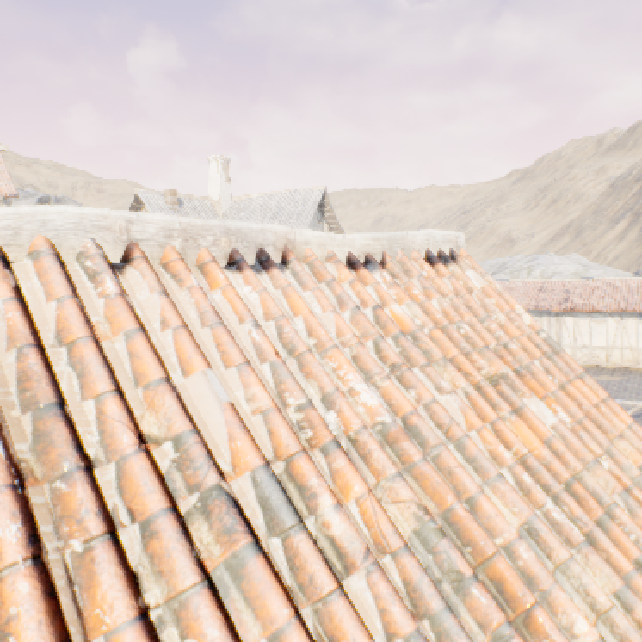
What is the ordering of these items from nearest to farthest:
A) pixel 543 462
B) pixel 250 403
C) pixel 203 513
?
1. pixel 203 513
2. pixel 250 403
3. pixel 543 462

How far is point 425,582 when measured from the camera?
77.6 inches

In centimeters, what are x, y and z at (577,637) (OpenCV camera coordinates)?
(98, 120, 222)

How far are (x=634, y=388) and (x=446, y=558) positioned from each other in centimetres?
2599

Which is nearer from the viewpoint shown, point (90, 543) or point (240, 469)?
point (90, 543)

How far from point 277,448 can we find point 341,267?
4.80 feet

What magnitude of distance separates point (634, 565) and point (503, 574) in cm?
98

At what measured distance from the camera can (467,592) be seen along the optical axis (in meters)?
2.05

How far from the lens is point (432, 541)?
213cm

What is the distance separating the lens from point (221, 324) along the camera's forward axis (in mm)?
2326

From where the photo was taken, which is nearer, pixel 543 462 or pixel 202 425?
pixel 202 425

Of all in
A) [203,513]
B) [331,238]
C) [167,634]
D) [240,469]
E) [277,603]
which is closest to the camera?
[167,634]

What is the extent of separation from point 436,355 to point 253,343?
1.18 m

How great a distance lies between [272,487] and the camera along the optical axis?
189 centimetres

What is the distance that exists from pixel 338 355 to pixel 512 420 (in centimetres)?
112

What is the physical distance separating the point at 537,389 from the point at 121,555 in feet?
8.91

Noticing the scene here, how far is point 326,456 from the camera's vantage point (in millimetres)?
2175

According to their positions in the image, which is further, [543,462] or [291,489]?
[543,462]

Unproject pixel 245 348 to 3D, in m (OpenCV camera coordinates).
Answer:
(-0.33, 0.11, 2.39)

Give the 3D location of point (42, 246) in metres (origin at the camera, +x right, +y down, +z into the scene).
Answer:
(-1.05, -0.28, 2.07)

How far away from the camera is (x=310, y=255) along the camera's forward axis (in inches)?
125

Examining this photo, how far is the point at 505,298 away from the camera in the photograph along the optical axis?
14.2ft

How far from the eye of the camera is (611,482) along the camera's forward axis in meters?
3.11
